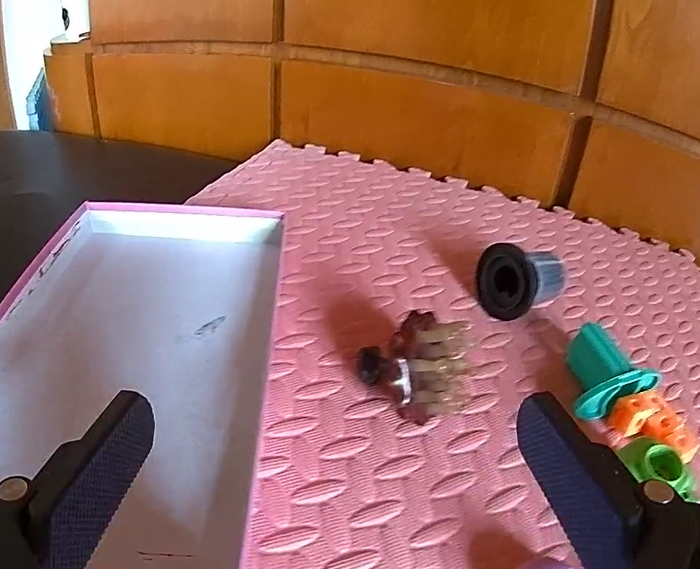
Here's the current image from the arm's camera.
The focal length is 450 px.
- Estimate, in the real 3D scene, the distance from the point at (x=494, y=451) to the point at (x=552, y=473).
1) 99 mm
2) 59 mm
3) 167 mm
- 3
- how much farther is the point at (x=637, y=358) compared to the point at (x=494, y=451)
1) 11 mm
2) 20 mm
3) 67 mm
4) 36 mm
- 3
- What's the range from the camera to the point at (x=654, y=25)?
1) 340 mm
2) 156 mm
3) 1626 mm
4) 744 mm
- 1
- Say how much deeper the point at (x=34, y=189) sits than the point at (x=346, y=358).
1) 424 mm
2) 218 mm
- 2
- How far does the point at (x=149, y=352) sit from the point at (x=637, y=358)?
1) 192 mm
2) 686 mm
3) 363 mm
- 3
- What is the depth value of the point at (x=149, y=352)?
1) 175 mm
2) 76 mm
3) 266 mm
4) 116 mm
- 3
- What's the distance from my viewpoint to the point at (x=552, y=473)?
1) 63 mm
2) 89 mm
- 2
